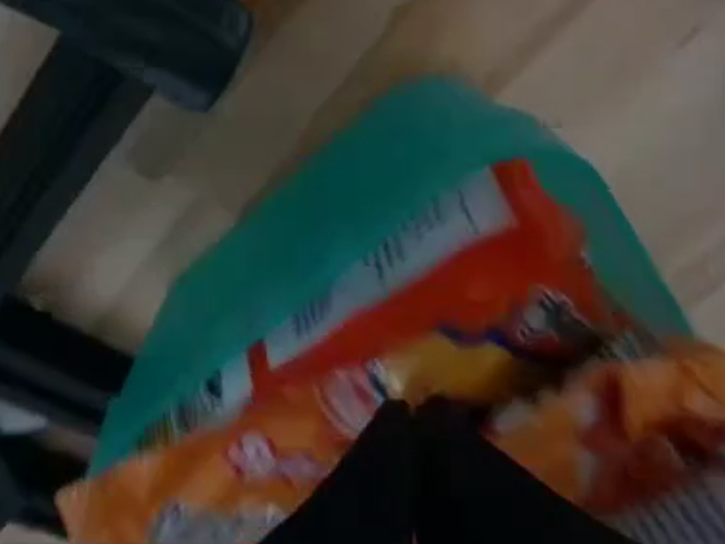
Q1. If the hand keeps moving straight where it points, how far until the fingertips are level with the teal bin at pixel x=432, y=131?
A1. 3.7 centimeters

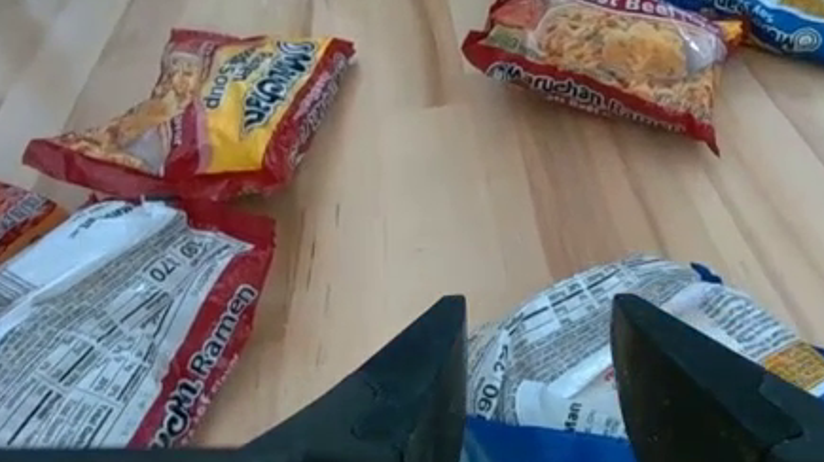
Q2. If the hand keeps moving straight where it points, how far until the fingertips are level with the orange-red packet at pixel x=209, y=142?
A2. 17.1 centimeters

